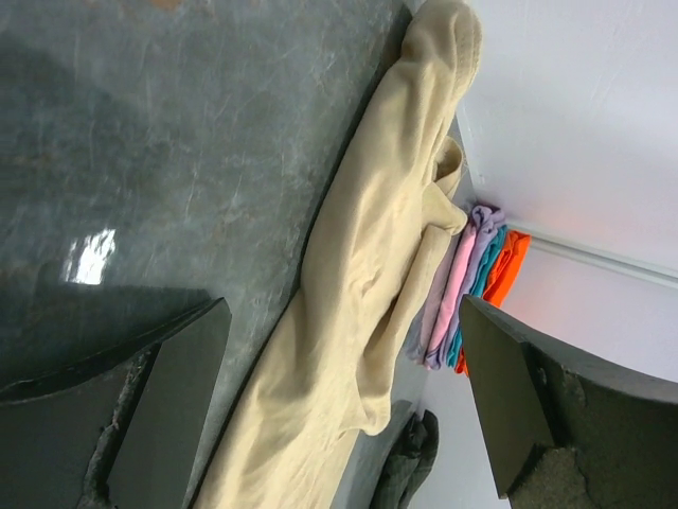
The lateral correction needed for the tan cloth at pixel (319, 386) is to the left.
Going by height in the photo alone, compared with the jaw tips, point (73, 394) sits lower.
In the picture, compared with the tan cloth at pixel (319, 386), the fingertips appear higher.
